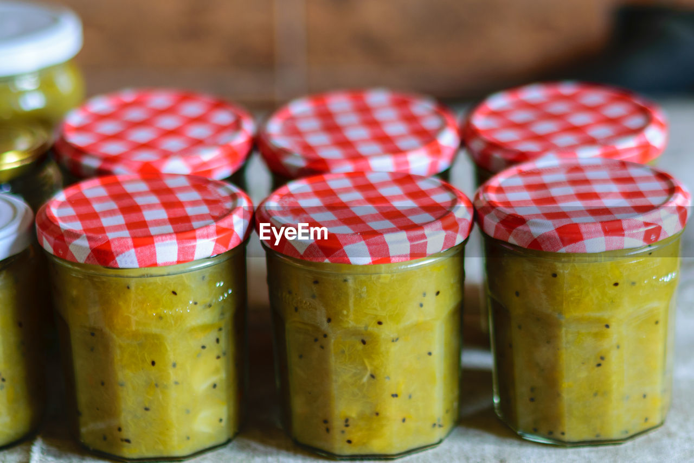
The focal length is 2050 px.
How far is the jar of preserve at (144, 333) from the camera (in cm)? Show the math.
Opposite edges: (149, 173), (149, 459)
True size ≈ 11.1 cm
Size in the image = 459 - 173 = 286 px
Distance = focal length * true size / size in the image = 2050 * 11.1 / 286 = 79.6 cm
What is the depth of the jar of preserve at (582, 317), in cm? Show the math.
Opposite edges: (582, 157), (582, 443)
True size ≈ 11.1 cm
Size in the image = 443 - 157 = 286 px
Distance = focal length * true size / size in the image = 2050 * 11.1 / 286 = 79.6 cm
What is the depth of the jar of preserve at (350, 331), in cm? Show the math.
Opposite edges: (359, 172), (359, 457)
True size ≈ 11.1 cm
Size in the image = 457 - 172 = 285 px
Distance = focal length * true size / size in the image = 2050 * 11.1 / 285 = 79.8 cm
